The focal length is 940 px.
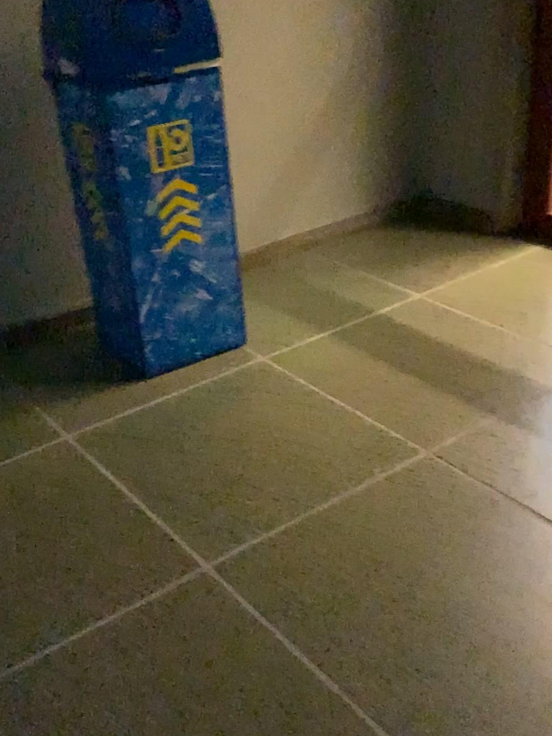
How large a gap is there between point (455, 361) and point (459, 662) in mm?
1211

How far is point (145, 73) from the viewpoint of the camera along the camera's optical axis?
2513 mm

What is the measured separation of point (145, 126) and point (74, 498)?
1021 millimetres

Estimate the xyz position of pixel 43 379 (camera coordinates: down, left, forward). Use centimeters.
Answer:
(3, 72, 290)

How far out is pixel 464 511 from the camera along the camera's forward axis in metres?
2.18

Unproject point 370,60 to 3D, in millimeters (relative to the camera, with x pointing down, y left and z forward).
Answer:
(-1189, -367, 3648)

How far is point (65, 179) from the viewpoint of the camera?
114 inches

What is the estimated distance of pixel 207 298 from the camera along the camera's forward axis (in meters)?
2.89

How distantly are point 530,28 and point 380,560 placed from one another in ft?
7.23

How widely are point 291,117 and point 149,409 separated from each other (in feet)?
4.62

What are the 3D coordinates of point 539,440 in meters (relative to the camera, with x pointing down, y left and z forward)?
(0.19, -0.68, 2.42)

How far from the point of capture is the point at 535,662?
176cm

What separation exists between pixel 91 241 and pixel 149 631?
1.36 metres

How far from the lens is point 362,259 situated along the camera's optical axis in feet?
11.9

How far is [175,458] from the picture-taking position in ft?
8.07

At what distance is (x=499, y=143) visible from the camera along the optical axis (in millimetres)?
3607

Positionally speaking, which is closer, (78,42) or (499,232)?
(78,42)

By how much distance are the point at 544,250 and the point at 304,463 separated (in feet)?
5.43

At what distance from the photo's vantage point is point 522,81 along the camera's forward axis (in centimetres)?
346
